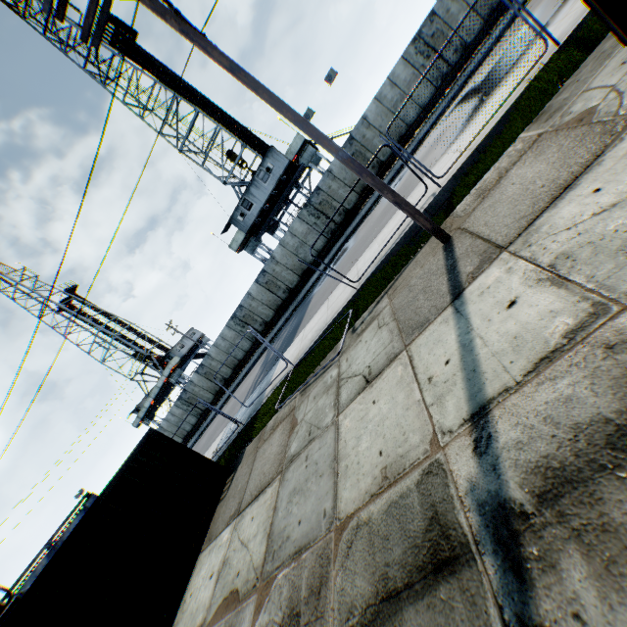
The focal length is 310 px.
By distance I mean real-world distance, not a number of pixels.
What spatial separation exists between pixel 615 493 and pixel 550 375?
40.2 inches

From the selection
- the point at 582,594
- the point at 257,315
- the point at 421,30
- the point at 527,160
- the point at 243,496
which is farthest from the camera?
the point at 257,315

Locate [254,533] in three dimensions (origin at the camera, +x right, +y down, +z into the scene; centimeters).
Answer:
(-116, 431, 614)

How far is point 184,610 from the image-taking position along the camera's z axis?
22.6 ft

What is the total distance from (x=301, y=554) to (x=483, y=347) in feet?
12.4

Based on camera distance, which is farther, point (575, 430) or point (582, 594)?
point (575, 430)

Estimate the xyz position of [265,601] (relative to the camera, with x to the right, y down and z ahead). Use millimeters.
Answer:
(-697, 4135, 4508)

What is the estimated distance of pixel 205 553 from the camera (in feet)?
26.1

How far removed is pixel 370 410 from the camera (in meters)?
5.05

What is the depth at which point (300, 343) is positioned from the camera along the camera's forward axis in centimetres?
1301

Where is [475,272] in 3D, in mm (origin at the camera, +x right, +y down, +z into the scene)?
(2465, -618, 4766)

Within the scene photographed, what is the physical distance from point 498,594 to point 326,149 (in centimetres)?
626

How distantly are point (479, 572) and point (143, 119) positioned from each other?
35621mm

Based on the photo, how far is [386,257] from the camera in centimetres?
962

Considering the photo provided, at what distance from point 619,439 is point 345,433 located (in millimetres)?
3770

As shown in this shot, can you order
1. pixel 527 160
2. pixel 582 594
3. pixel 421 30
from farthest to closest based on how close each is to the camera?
1. pixel 421 30
2. pixel 527 160
3. pixel 582 594

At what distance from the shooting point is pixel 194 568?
7.96m

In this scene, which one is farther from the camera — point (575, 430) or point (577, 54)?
point (577, 54)

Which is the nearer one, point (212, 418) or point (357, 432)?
point (357, 432)

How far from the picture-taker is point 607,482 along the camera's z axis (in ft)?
6.62

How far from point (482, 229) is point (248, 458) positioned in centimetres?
877

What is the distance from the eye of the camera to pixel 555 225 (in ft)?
12.6

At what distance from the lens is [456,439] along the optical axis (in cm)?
326
